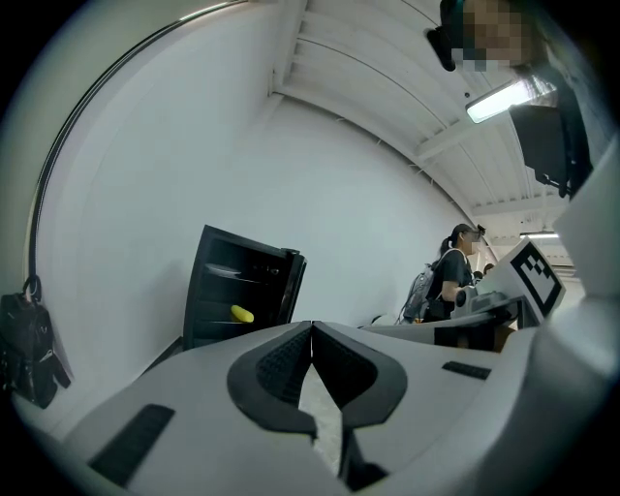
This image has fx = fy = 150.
What's the range from the camera to the spot at [190, 267]?
A) 91.0 cm
B) 166.6 cm
A
Quick one: depth of the spot at [259, 234]?
A) 116.6 cm
B) 194.3 cm
C) 323.8 cm
A
camera to the spot at [190, 263] distance pls
A) 91.0 cm
B) 197.6 cm
C) 41.9 cm
D) 429.2 cm
A
